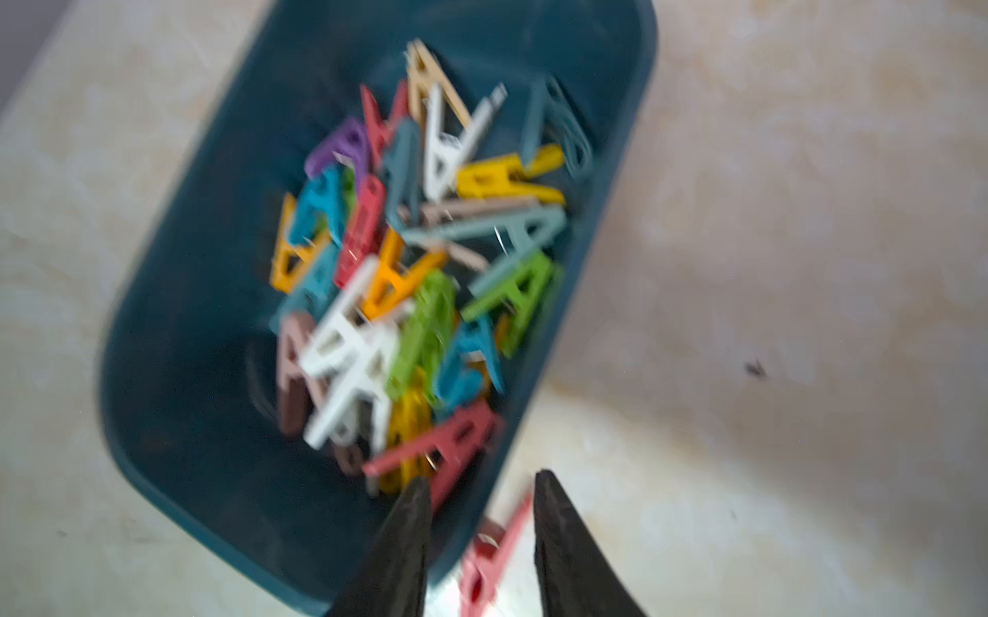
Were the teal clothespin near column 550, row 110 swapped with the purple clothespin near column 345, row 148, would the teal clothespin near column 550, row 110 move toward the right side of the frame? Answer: no
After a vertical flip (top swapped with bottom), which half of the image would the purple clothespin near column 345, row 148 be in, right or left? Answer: left
